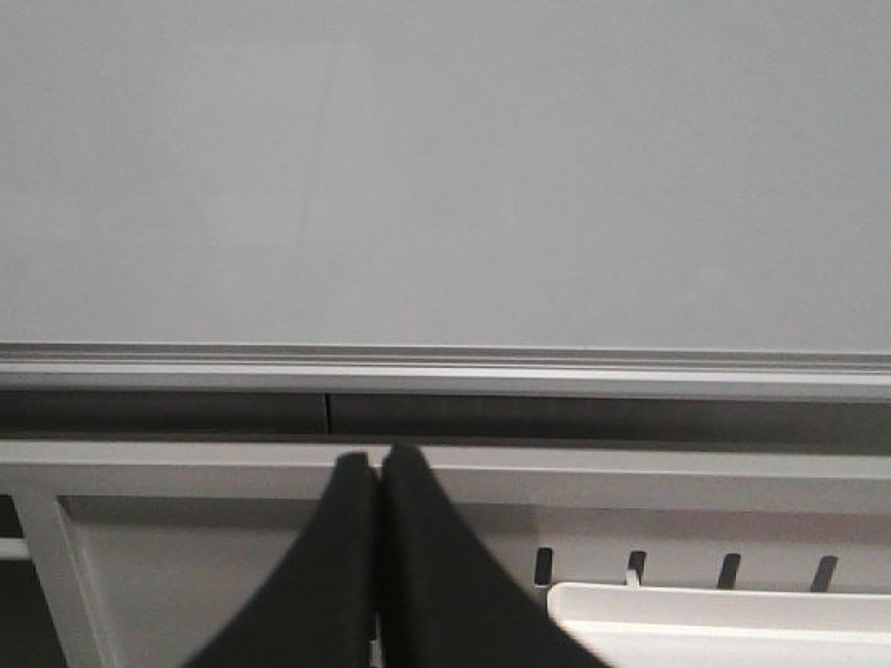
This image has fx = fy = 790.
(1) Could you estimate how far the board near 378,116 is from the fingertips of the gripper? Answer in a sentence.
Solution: The board near 378,116 lies roughly 170 mm from the fingertips.
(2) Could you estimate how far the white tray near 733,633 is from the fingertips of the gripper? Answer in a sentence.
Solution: The white tray near 733,633 lies roughly 306 mm from the fingertips.
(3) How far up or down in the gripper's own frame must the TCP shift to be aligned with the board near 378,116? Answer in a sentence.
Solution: The up/down move of the end effector in its own frame that lines it up with the board near 378,116 is 34 mm up.
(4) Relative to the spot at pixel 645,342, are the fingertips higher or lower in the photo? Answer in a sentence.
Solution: The fingertips are lower in the photo.
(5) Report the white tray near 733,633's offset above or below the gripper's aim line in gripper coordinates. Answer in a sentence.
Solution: The gripper's vertical error to the white tray near 733,633, expressed in its own frame, is 194 mm down.
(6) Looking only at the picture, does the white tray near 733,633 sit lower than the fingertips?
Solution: Yes.
